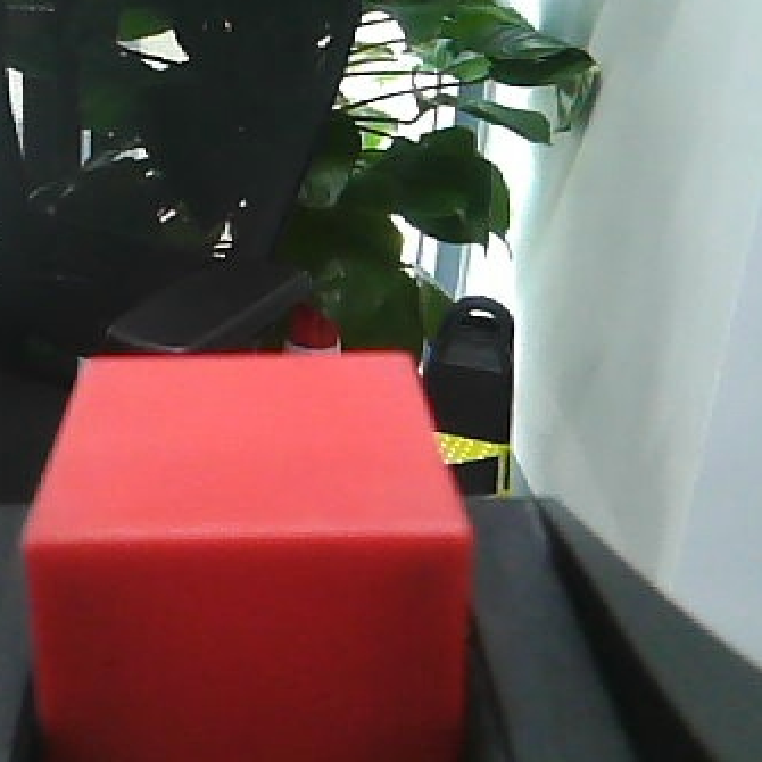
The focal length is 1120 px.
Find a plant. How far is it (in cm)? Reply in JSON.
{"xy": [387, 130], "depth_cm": 152.2}
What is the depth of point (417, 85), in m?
1.567
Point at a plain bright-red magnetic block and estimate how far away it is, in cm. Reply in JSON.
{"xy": [251, 535], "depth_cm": 7.6}
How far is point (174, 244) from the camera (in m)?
1.193
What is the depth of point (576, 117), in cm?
157.3
